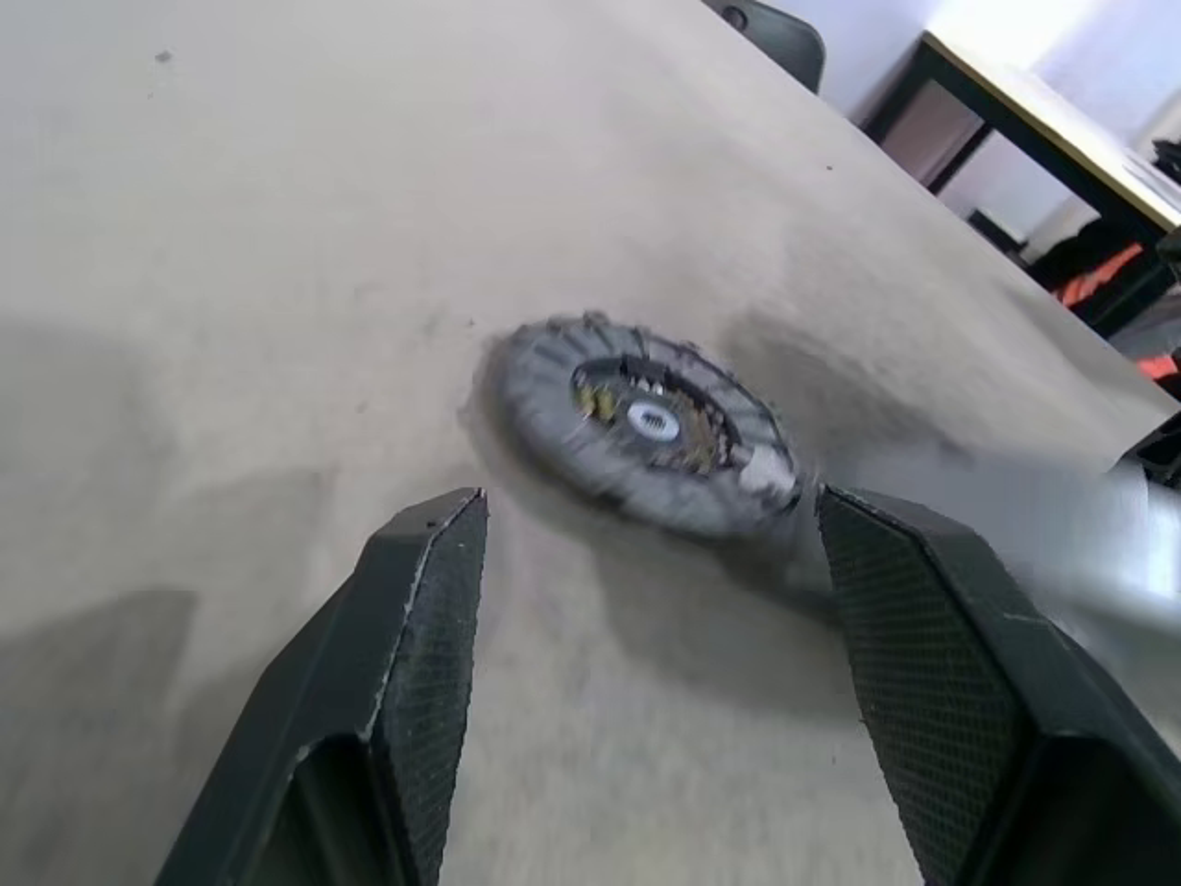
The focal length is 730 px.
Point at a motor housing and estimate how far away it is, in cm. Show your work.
Position in the image: (648, 425)
Opposite edges: (502, 351), (797, 499)
Apparent size = sqrt((797 - 502)^2 + (499 - 351)^2) = 330 px
Real size: about 8.6 cm
Depth = focal length * real size / apparent size = 730 * 8.6 / 330 = 19.0 cm
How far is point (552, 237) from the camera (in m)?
0.25
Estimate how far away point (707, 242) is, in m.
0.31
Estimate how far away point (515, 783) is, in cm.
11.8
